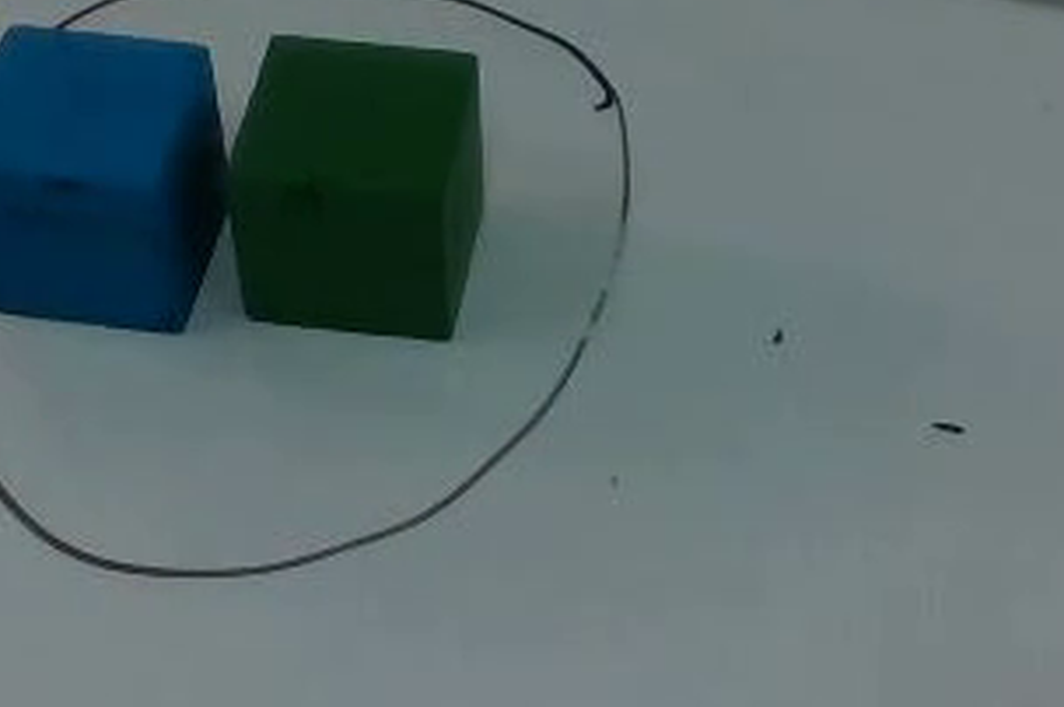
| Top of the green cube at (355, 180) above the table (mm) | 56 |
